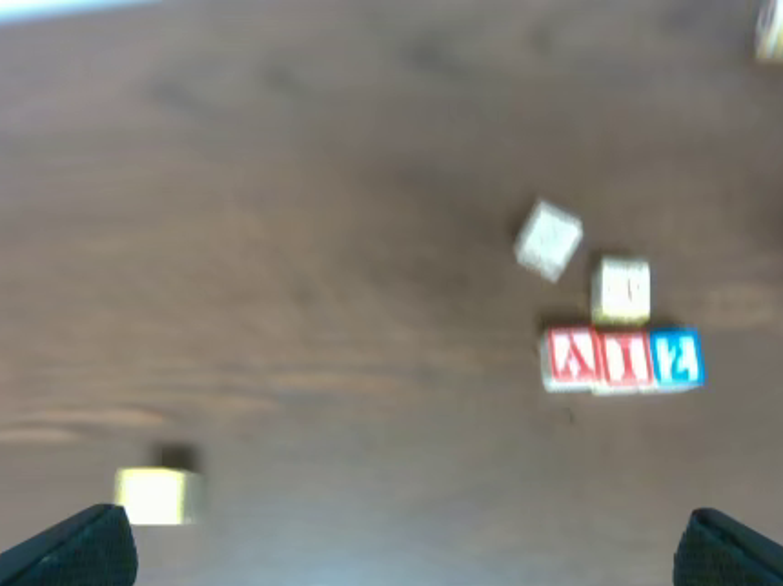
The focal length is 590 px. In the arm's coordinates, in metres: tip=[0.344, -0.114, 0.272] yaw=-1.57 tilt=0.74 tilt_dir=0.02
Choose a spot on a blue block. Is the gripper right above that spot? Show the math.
Blue block: pixel (676, 346)
Spot straight below the gripper: (403, 512)
Offset right in the picture ≈ 0.163 m
Offset up in the picture ≈ 0.097 m
Picture right, in the arm's axes = (cos(yaw), sin(yaw)) = (cos(-1.57), sin(-1.57)) = (0.001, -1.000)
Picture up, in the arm's axes = (-sin(yaw), cos(yaw)) = (1.000, 0.001)
Move = offset right × picture right + offset up × picture up = 0.163 × (0.001, -1.000) + 0.097 × (1.000, 0.001) = (0.097, -0.163) m
New position = tip + move = (0.344, -0.114) + (0.097, -0.163) = (0.441, -0.277) m
Length of the move = √(0.097² + (-0.163)²) = 0.190 m
Lined up (within 0.02 m)? 0.190 ≥ 0.02, so no
